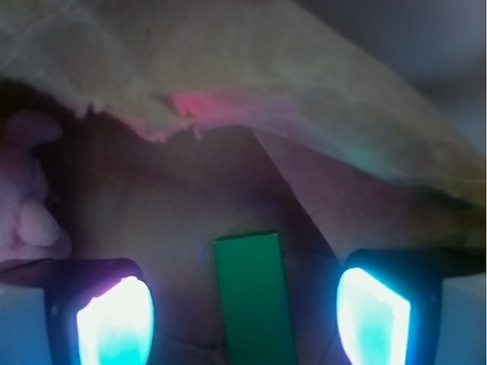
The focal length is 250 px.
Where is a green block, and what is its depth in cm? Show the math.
Pixel: (249, 261)
Endpoints: (222, 306), (286, 296)
Size in the image = sqrt((286 - 222)**2 + (306 - 296)**2) = 65 px
True size ~ 2.6 cm
Depth = focal length * true size / size in the image = 250 * 2.6 / 65 = 10.0 cm
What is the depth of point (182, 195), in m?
0.117
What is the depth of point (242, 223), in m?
0.114
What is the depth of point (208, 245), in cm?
11.6
